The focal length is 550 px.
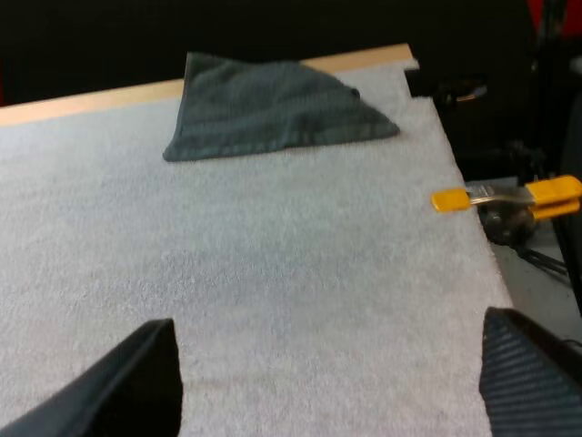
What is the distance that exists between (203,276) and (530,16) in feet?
3.070

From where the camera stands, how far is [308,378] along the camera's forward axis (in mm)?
424

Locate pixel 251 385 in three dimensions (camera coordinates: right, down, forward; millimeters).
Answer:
(-35, 121, 426)

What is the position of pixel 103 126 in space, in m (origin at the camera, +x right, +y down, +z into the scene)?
(-0.255, -0.132, 0.730)

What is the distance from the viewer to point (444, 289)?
0.467 meters

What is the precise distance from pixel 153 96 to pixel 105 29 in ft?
1.080

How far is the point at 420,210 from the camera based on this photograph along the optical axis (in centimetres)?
53.9

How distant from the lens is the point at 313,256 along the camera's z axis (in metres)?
0.517

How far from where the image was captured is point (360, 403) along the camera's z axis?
404mm

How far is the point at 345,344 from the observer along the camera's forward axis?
0.442 m

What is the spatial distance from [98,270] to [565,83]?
886 millimetres

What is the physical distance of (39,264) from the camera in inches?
22.05

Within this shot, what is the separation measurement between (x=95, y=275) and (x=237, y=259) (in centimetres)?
14.0

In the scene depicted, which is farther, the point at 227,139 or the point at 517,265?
the point at 517,265

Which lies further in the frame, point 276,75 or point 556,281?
point 556,281

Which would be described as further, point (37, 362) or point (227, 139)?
point (227, 139)

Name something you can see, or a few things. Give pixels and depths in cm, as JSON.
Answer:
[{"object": "yellow clamp", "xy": [509, 195], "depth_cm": 54.9}]

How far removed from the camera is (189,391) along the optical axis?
43.0 centimetres
